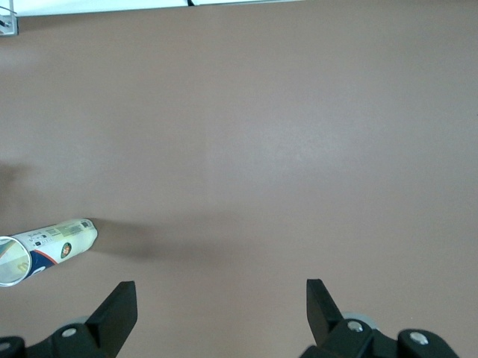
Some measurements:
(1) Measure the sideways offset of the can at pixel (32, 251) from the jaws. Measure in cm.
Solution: left: 30.5
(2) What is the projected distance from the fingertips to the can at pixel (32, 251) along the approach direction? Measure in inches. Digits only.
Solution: 10.6
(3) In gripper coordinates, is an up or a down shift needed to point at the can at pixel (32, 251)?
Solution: down
